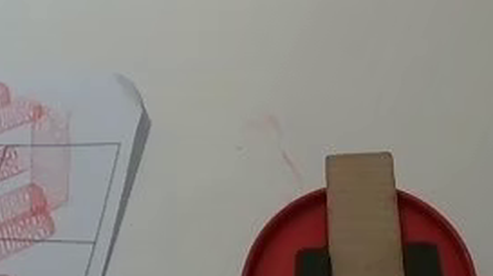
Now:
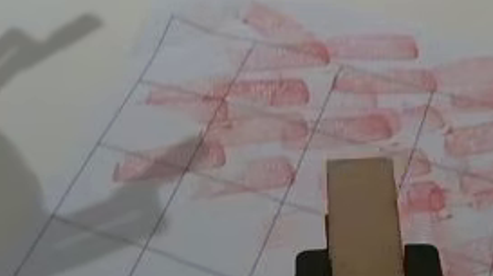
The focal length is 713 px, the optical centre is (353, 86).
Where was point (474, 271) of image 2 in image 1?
out of view
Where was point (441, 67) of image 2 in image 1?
out of view
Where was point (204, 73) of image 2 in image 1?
out of view
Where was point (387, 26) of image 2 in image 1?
out of view
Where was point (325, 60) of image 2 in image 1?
out of view
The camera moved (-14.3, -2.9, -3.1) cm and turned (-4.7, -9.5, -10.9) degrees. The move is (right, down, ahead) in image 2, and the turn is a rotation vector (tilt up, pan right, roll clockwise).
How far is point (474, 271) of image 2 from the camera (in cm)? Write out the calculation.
Match in image 1: out of view, so can't triangulate
Depth by eye ≈ 24.6 cm
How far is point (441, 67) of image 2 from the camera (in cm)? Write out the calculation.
Match in image 1: out of view, so can't triangulate
Depth by eye ≈ 29.1 cm
